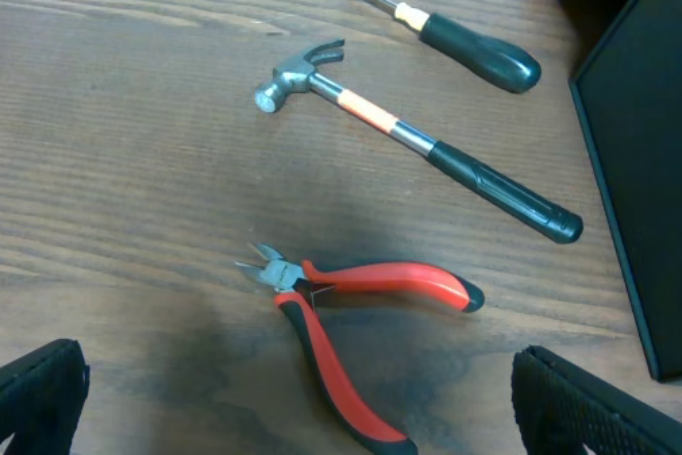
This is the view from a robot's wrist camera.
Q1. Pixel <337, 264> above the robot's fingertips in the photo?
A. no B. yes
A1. B. yes

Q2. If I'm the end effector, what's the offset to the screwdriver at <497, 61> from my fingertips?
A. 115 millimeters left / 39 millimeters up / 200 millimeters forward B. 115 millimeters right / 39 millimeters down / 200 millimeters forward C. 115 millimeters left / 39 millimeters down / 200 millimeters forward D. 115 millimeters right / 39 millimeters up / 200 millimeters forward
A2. D. 115 millimeters right / 39 millimeters up / 200 millimeters forward

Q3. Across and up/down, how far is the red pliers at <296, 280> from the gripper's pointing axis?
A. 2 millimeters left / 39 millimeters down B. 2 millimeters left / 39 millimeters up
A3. A. 2 millimeters left / 39 millimeters down

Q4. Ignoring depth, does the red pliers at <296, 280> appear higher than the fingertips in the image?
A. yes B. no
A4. A. yes

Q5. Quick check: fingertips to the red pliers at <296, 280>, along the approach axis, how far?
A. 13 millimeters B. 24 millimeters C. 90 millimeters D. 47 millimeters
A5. C. 90 millimeters

